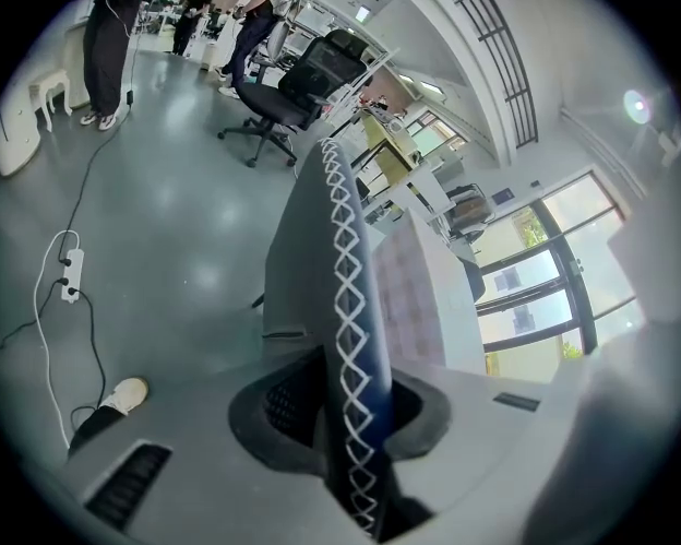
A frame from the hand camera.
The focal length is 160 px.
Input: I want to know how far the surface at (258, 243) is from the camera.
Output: 88.9 cm
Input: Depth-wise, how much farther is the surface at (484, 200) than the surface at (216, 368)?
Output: 203.5 cm
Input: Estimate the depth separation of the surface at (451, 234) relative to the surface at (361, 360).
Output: 292.2 cm
